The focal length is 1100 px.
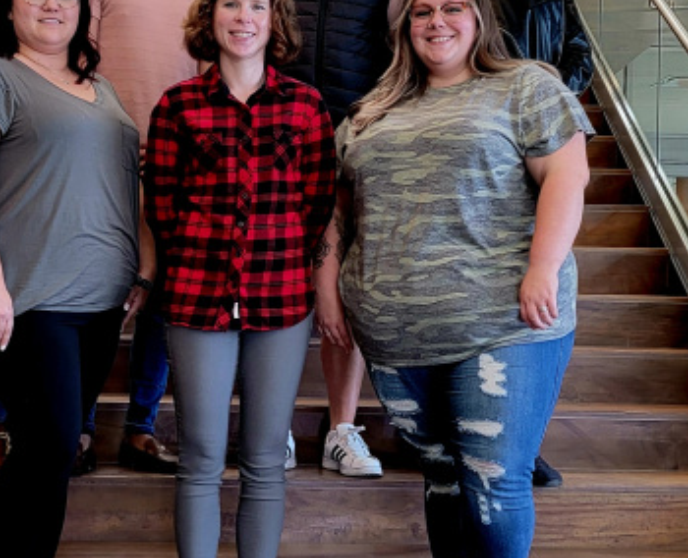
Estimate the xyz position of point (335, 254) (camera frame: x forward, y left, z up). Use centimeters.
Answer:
(228, 2, 5)

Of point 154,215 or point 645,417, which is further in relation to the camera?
point 645,417

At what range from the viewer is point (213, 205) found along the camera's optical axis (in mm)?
2158

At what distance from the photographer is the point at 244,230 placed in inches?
84.2

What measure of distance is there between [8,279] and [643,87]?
9.17ft

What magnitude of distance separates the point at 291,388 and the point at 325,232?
33cm

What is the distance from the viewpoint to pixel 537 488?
266 centimetres

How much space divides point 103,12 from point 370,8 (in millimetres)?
691

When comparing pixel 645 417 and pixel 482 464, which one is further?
pixel 645 417

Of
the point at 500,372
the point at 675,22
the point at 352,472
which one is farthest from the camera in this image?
the point at 675,22

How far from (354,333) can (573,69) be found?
3.60 ft

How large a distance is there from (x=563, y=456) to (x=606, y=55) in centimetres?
227

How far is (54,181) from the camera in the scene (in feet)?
6.95

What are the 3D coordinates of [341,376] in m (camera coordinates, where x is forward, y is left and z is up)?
(2.70, 0.01, -0.24)

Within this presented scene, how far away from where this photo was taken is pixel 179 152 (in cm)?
220

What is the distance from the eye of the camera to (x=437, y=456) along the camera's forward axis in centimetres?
225

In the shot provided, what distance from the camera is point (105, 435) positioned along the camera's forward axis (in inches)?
110

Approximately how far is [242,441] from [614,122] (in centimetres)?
271

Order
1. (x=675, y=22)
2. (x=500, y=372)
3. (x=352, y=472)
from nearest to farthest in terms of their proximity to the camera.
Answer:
(x=500, y=372) → (x=352, y=472) → (x=675, y=22)

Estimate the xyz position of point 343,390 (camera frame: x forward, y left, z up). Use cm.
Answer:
(271, 1, -27)

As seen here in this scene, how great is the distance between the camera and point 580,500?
266 centimetres

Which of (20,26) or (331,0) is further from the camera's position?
(331,0)

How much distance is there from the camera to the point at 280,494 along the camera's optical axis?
2.19 metres
